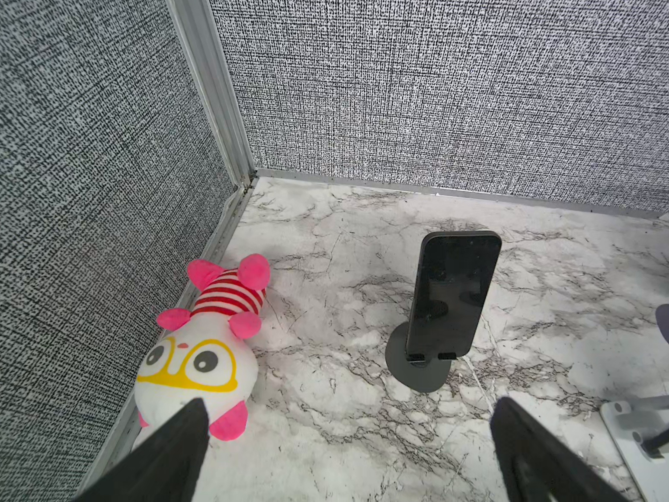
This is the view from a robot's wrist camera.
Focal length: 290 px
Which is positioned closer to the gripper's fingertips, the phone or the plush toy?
phone
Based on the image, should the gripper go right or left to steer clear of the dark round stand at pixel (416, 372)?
left
